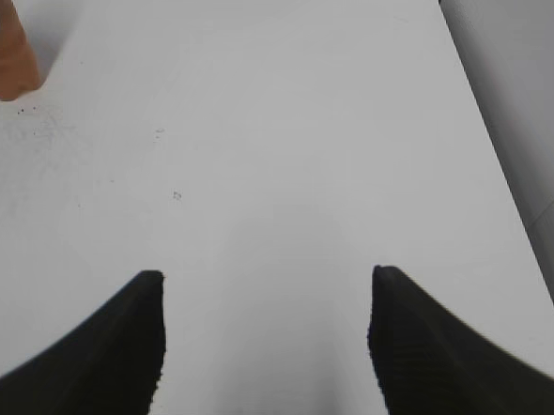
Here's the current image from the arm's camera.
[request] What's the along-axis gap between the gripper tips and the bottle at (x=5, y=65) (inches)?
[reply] 14.5 in
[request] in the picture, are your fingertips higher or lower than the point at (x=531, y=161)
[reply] lower
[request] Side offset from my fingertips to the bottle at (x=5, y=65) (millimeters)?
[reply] left: 247 mm
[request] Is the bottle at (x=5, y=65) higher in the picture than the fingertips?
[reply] yes
